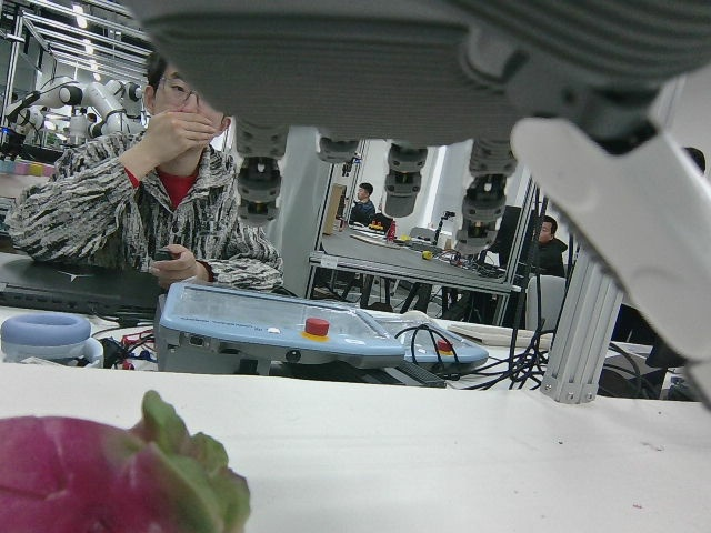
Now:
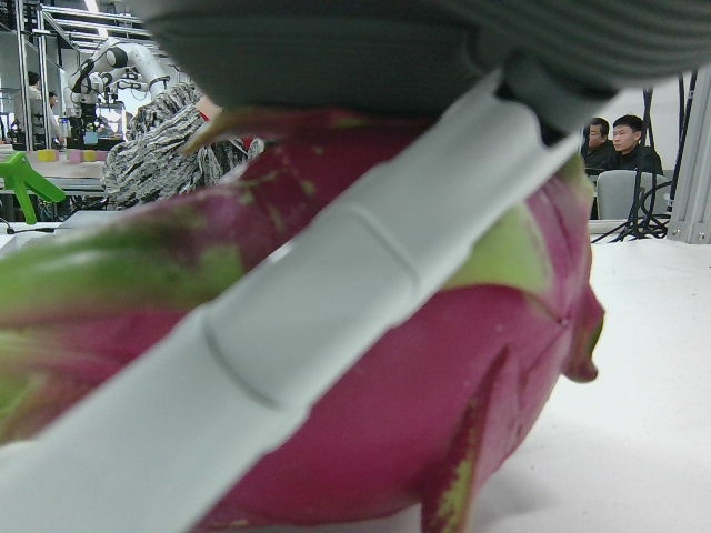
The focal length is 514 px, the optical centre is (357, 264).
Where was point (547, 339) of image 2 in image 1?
out of view
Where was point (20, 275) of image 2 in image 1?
out of view
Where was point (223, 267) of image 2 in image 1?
out of view
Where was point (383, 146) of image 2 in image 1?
out of view
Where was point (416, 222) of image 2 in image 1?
out of view
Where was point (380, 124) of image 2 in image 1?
out of view
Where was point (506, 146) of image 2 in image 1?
out of view
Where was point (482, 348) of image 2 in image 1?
out of view
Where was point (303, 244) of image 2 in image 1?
out of view
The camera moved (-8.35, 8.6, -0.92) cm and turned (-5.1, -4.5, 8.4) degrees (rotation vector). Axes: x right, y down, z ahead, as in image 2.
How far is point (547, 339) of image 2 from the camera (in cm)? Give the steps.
In image 1: out of view, so can't triangulate
Depth: about 10.3 cm
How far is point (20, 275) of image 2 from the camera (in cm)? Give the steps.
In image 1: out of view, so can't triangulate
Depth: about 8.7 cm
